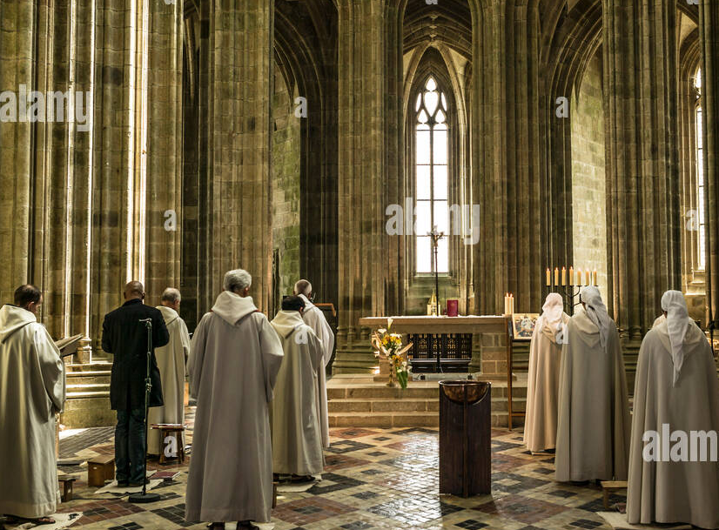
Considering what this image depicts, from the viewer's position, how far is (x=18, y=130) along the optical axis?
378 inches

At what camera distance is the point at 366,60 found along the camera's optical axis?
17.6 metres

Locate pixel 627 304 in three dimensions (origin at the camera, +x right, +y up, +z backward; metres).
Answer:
(5.35, -0.78, -16.01)

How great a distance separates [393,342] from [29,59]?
552 centimetres

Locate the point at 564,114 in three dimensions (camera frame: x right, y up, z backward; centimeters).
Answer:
(572, 420, -2245)

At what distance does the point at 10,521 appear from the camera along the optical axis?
6.12 meters

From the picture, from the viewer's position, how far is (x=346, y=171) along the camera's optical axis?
17682 millimetres

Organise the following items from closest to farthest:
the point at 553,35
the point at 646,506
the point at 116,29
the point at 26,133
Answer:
1. the point at 646,506
2. the point at 26,133
3. the point at 116,29
4. the point at 553,35

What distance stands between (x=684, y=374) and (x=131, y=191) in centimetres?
870

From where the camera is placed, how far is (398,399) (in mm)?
11098

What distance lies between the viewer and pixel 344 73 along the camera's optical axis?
17.8 meters

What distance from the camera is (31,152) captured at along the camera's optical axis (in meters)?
10.1

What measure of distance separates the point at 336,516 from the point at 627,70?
42.2ft

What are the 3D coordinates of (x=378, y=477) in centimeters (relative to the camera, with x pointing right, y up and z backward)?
(18, -196, -761)

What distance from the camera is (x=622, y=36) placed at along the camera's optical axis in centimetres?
1632

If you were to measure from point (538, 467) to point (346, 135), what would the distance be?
36.2 ft

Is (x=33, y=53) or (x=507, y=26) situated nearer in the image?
(x=33, y=53)

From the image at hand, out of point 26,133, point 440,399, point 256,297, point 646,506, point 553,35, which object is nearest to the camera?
point 646,506

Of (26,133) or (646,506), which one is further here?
(26,133)

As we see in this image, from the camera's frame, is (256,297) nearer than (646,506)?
No

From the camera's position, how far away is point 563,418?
23.7ft

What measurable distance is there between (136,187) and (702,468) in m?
9.15

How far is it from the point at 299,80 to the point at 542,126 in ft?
23.5
